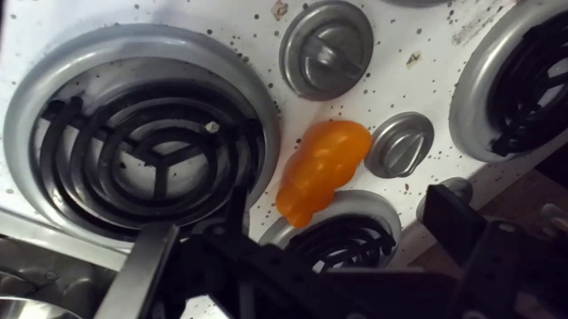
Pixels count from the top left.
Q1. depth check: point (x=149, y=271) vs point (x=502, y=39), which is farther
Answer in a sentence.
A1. In this photo, of point (x=149, y=271) and point (x=502, y=39), the more distant one is point (x=502, y=39).

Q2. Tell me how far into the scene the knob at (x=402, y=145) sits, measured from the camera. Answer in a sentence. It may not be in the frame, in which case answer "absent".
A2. The distance between the lens and the knob at (x=402, y=145) is 8.7 in.

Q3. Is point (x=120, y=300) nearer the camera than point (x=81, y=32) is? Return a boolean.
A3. true

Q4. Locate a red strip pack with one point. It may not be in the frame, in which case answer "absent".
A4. absent

